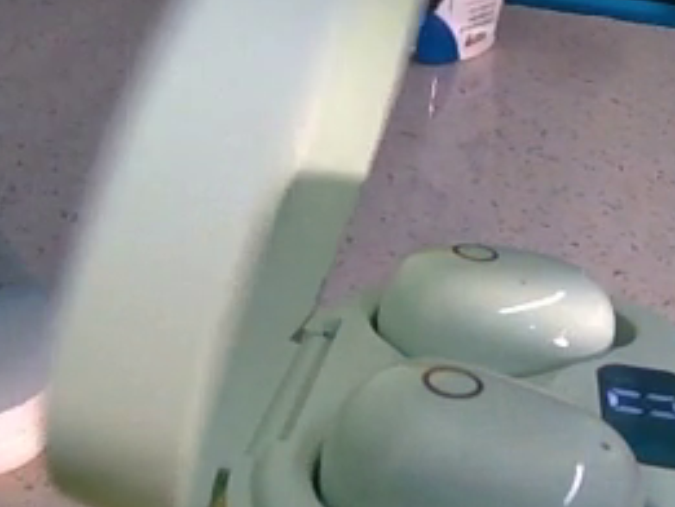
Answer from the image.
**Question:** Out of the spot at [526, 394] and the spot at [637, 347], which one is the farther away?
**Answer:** The spot at [637, 347]

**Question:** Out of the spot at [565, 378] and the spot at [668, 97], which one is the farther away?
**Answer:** The spot at [668, 97]

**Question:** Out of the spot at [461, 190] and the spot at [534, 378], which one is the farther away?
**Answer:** The spot at [461, 190]

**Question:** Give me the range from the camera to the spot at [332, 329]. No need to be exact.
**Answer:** 3 inches

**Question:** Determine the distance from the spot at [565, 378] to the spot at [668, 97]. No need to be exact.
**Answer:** 18 inches

